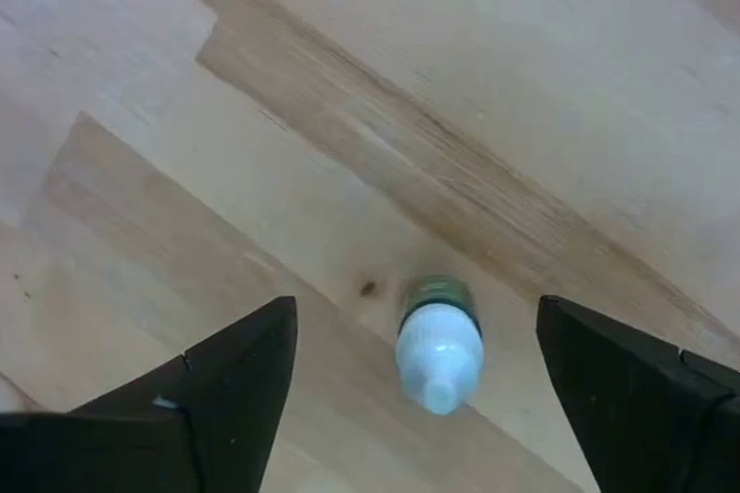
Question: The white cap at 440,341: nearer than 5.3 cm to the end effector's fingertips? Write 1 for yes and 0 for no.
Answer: 1

